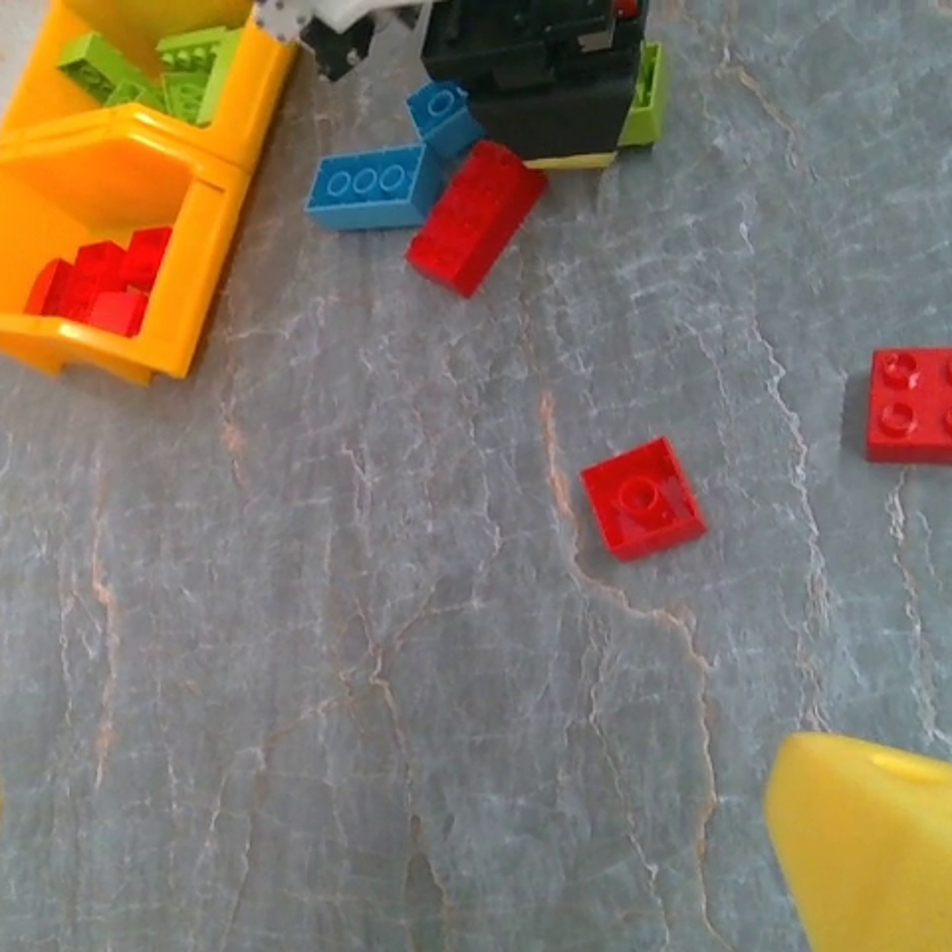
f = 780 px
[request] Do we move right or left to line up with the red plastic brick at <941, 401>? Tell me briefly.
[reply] Relative to the gripper, the red plastic brick at <941, 401> is on the right.
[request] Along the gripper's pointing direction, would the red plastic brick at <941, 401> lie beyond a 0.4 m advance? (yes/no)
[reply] No.
